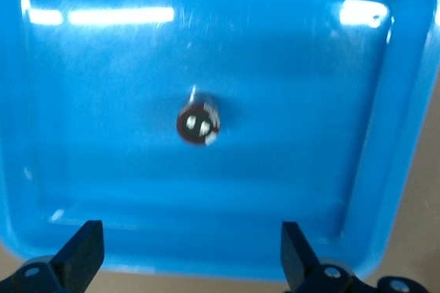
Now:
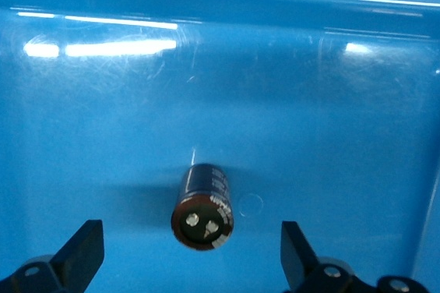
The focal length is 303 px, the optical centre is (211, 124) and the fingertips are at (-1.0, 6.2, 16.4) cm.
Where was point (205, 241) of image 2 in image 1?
[200, 137]
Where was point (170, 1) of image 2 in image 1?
out of view
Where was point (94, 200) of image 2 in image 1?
[116, 119]
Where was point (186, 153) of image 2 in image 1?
[187, 86]
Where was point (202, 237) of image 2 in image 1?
[198, 135]
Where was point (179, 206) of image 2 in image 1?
[182, 113]
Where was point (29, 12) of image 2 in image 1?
out of view
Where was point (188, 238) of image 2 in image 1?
[188, 136]
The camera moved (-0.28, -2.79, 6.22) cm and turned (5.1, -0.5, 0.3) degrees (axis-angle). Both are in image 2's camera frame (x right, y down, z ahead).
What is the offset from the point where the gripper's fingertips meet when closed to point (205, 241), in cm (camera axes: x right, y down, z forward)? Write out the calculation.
In image 1: (200, 137)
Lens distortion: small
Without the rotation = (200, 137) rotated by (-5.1, 0.5, -0.3) degrees = (203, 164)
Shift in y = 164 - 241 = -77 px
Pixels from centre = 164 - 124 = 40 px
Depth = (focal length · move down - pixels from centre · move ahead) / shift = (303 · (-2.79) - 40 · 6.22) / (-77) = (-845.37 - 248.8) / (-77) = -1094.17 / (-77) = 14.2 cm
Right of the camera = (x - centre x) · depth / focal length = (205 - 211) · 14.2 / 303 = -0.3 cm
Down from the camera = (y - centre y) · depth / focal length = (241 - 124) · 14.2 / 303 = 5.5 cm
From the fingertips = (right, down, depth) - fingertips = (-0.3, 5.5, 14.2) - (-1.0, 6.2, 16.4) = (0.7, -0.7, -2.2) cm
Is that point where the fingertips would close? yes
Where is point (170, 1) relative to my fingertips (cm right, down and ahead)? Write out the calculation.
In image 1: out of view, so can't triangulate
Depth ≈ 15.0 cm
Right of the camera = (x - centre x) · depth / focal length = (170 - 211) · 15.0 / 303 = -2.0 cm
Down from the camera = (y - centre y) · depth / focal length = (1 - 124) · 15.0 / 303 = -6.1 cm
From the fingertips = (right, down, depth) - fingertips = (-2.0, -6.1, 15.0) - (-1.0, 6.2, 16.4) = (-1.0, -12.3, -1.4) cm
Is that point where the fingertips would close? no
